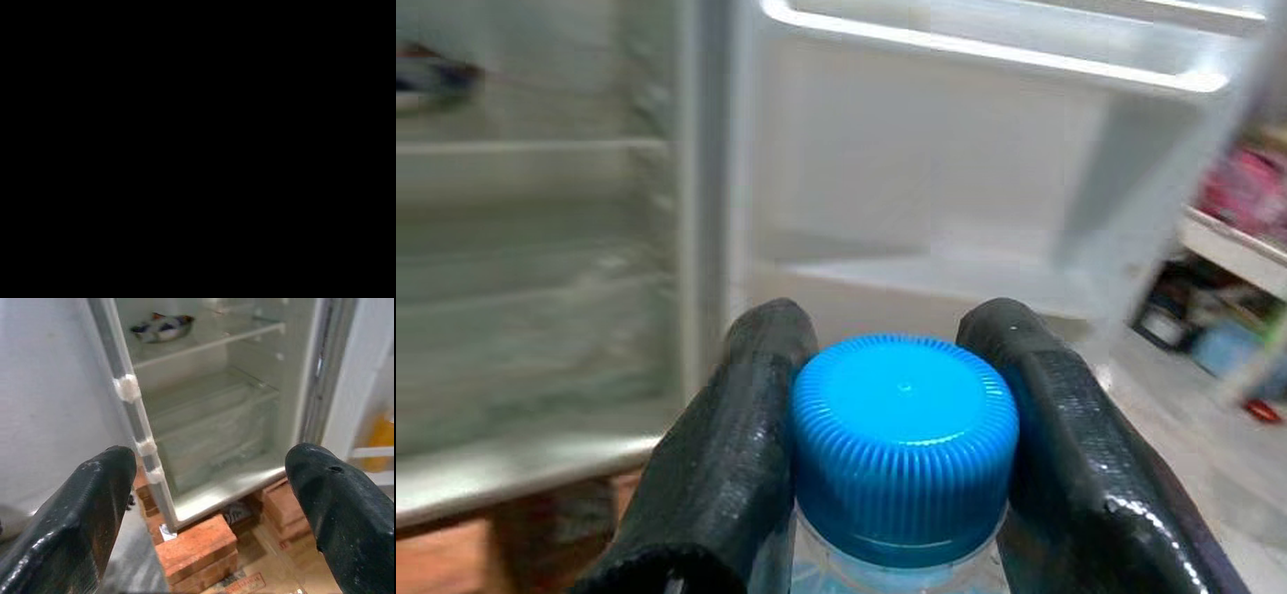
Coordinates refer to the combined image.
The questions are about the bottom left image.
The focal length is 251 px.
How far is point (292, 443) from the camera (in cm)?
72.4
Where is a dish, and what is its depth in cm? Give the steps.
Position in the image: (161, 326)
Endpoints: (130, 330), (191, 325)
Apparent size = √((191 - 130)² + (330 - 325)²) = 61 px
Physical size ≈ 14.1 cm
Depth = focal length × physical size / apparent size = 251 × 14.1 / 61 = 58.0 cm
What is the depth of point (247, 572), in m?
0.789
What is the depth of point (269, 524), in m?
0.839
